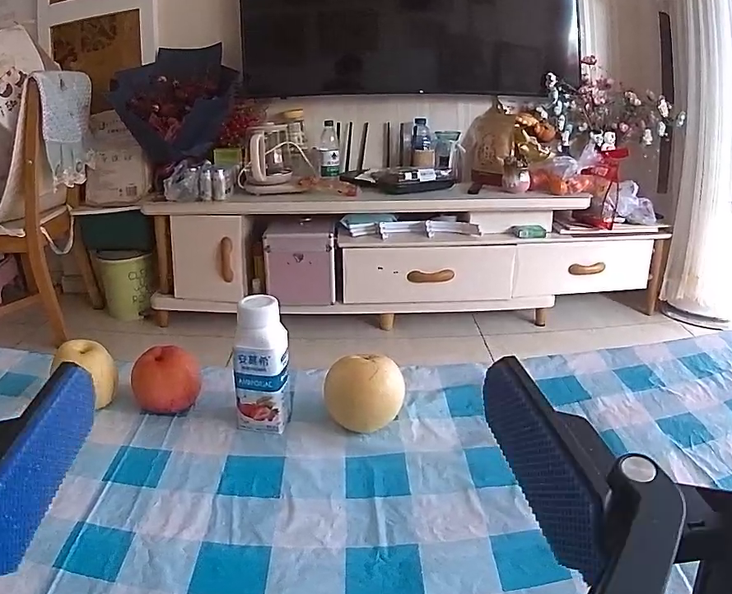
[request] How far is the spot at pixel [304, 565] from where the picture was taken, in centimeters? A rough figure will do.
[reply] 34cm.
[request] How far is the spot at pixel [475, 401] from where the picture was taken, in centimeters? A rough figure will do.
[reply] 55cm.
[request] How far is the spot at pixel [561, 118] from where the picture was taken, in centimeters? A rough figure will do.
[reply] 165cm.
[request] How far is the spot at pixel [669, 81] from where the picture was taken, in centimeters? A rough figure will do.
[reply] 157cm.
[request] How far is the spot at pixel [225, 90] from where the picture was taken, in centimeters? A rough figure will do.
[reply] 153cm.
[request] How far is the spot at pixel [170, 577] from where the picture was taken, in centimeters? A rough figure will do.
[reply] 32cm.
